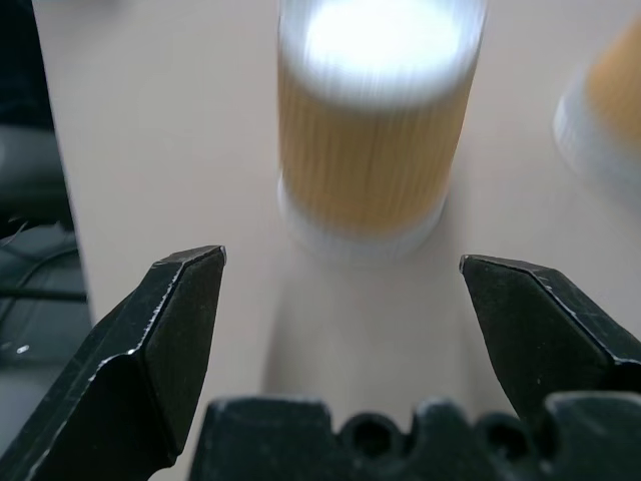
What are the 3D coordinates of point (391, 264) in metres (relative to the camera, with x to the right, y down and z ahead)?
(0.029, 0.009, 0.150)

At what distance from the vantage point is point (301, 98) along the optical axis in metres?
0.109

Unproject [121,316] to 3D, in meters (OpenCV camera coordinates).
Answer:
(-0.031, 0.012, 0.063)

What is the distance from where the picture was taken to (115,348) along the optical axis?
5.8 cm

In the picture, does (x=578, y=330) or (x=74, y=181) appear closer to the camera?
(x=578, y=330)

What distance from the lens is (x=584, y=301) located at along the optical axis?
0.069 m

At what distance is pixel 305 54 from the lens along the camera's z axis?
10.2cm

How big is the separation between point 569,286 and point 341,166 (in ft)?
0.223

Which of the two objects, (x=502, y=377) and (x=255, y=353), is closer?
(x=502, y=377)

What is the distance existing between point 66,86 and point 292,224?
141 mm

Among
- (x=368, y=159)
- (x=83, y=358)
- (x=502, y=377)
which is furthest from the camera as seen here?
(x=368, y=159)

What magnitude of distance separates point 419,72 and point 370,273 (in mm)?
75

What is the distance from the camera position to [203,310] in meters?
0.084

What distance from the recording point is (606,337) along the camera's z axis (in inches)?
2.43

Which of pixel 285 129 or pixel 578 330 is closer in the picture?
pixel 578 330

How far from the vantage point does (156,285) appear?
0.070 m

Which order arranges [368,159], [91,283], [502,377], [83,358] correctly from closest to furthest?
[83,358], [502,377], [368,159], [91,283]

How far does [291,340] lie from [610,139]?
0.500 feet

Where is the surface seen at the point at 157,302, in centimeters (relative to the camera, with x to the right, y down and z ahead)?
(-2.6, 1.0, 6.6)

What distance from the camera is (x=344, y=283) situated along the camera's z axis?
0.485 feet

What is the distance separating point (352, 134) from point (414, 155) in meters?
0.020

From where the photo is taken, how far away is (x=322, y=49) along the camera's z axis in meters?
0.100

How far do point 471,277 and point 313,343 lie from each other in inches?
2.43
